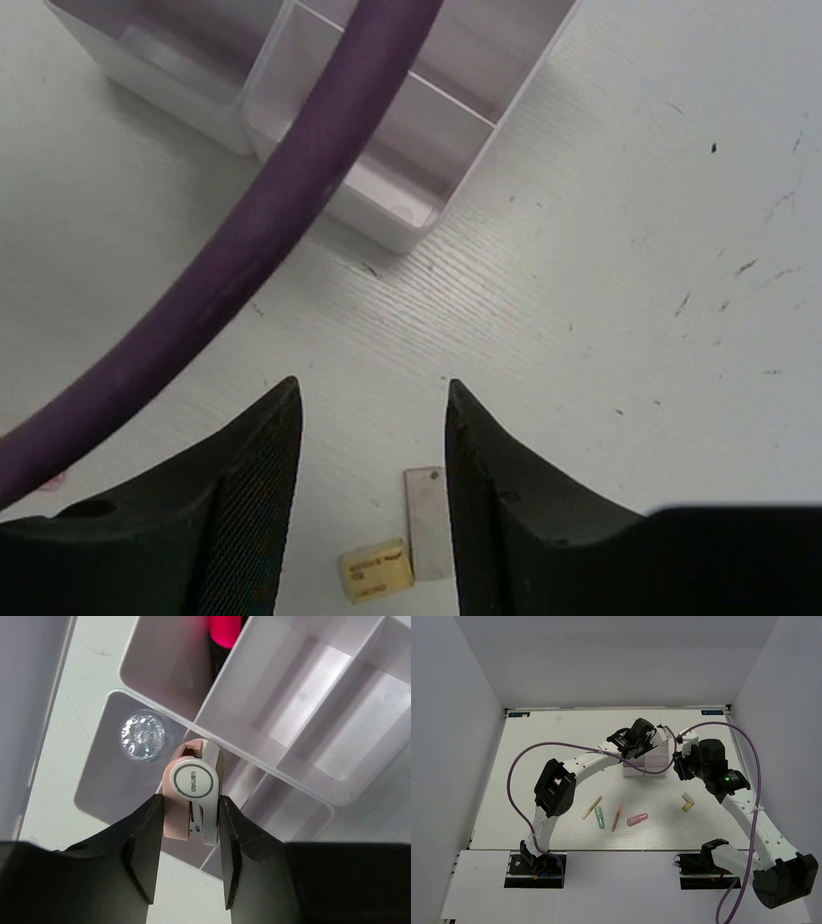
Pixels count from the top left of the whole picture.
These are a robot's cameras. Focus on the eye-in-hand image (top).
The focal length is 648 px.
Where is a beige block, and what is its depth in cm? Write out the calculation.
Position in the image: (377, 570)
Edge pixels: (341, 580), (409, 561)
Apparent span = √((409 − 341)² + (580 − 561)²) = 71 px
Actual span ≈ 3.5 cm
Depth = focal length × actual span ÷ apparent span = 648 × 3.5 ÷ 71 = 31.9 cm
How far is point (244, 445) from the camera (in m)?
0.10
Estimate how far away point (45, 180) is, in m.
0.32
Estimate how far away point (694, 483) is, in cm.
34.6
